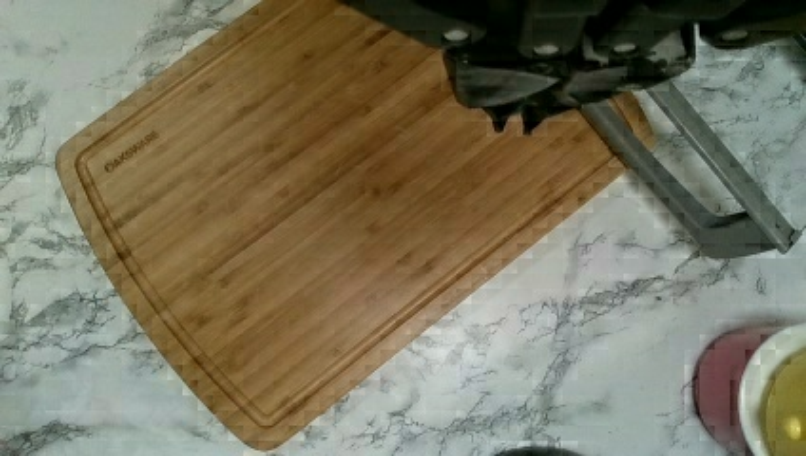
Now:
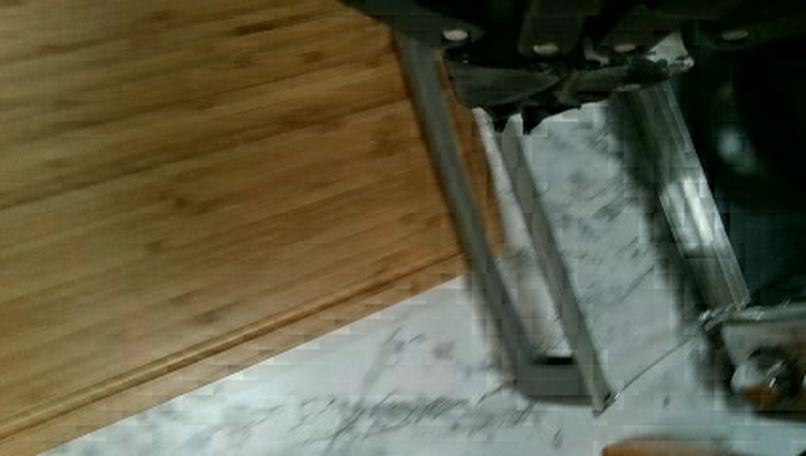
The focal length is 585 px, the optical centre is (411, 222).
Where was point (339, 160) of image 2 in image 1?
[483, 112]
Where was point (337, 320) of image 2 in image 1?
[522, 244]
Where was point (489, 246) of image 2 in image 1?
[638, 137]
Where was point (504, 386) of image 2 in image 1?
[693, 256]
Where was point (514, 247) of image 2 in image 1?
[664, 135]
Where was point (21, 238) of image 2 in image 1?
[283, 252]
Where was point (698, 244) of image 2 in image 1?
out of view
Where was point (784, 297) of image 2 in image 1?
out of view
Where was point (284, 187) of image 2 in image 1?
[447, 150]
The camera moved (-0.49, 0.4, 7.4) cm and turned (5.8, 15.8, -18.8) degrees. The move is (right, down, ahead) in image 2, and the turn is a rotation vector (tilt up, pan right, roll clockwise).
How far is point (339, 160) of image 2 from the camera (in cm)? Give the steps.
Match in image 1: (483, 112)
Lens distortion: small
Without the rotation = (483, 112) rotated by (-5.8, -15.8, 18.8) degrees = (345, 174)
Shift in y = 174 - 160 = 14 px
Pixels from centre = 174 - 222 = -48 px
Depth = (focal length * move down - pixels from centre * move ahead) / shift = (585 * 0.4 - (-48) * 7.4) / 14 = (234 - (-355.2)) / 14 = 589.2 / 14 = 42.1 cm
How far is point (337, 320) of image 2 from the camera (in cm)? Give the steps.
Match in image 1: (522, 244)
Lens distortion: small
Without the rotation = (522, 244) rotated by (-5.8, -15.8, 18.8) degrees = (340, 311)
Shift in y = 311 - 320 = -9 px, too small to triangulate
Estimated depth: about 38.8 cm
